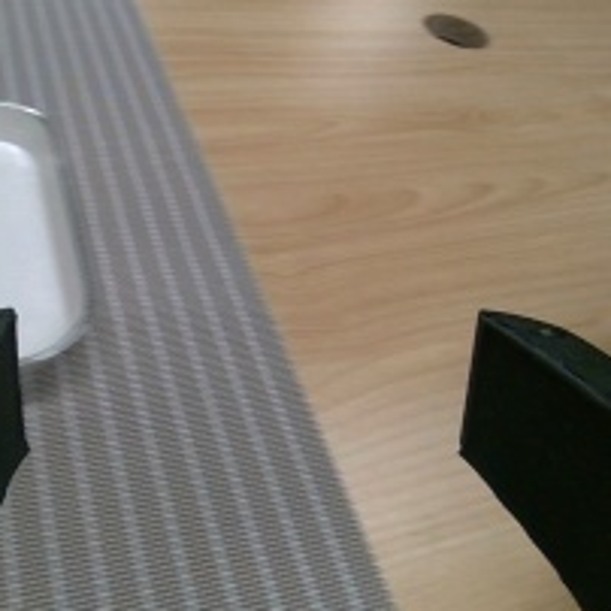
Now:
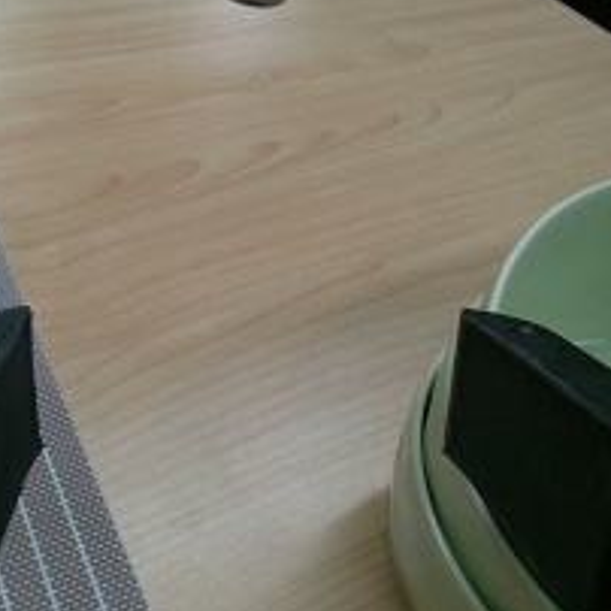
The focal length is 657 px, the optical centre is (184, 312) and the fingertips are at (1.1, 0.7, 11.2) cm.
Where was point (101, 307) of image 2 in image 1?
[337, 319]
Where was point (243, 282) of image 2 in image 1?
[466, 316]
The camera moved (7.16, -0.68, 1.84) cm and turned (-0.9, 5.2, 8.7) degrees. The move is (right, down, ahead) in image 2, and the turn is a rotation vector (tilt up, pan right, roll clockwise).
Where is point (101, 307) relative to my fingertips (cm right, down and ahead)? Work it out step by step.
Match in image 1: (337, 319)
Lens distortion: small
Corrected for the turn = (337, 319) rotated by (0.9, -5.2, -8.7) degrees = (274, 290)
Shift in x = 274 - 101 = 173 px
Pixels from centre = 274 - 184 = 90 px
Depth = (focal length * move right - pixels from centre * move ahead) / shift = (657 * 7.16 - 90 * 1.84) / 173 = (4704.12 - 165.6) / 173 = 4538.52 / 173 = 26.2 cm
Right of the camera = (x - centre x) * depth / focal length = (101 - 184) * 26.2 / 657 = -3.3 cm
Down from the camera = (y - centre y) * depth / focal length = (307 - 312) * 26.2 / 657 = -0.2 cm
From the fingertips = (right, down, depth) - fingertips = (-3.3, -0.2, 26.2) - (1.1, 0.7, 11.2) = (-4.4, -0.9, 15.0) cm
Between the fingers? no
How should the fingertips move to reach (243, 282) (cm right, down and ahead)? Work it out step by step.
Match in image 1: (466, 316)
Lens distortion: small
Corrected for the turn = (466, 316) rotated by (0.9, -5.2, -8.7) degrees = (395, 269)
Shift in x = 395 - 243 = 152 px
Pixels from centre = 395 - 184 = 211 px
Depth = (focal length * move right - pixels from centre * move ahead) / shift = (657 * 7.16 - 211 * 1.84) / 152 = (4704.12 - 388.24) / 152 = 4315.88 / 152 = 28.4 cm
Right of the camera = (x - centre x) * depth / focal length = (243 - 184) * 28.4 / 657 = 2.6 cm
Down from the camera = (y - centre y) * depth / focal length = (282 - 312) * 28.4 / 657 = -1.3 cm
From the fingertips = (right, down, depth) - fingertips = (2.6, -1.3, 28.4) - (1.1, 0.7, 11.2) = (1.5, -2.0, 17.2) cm
Between the fingers? no
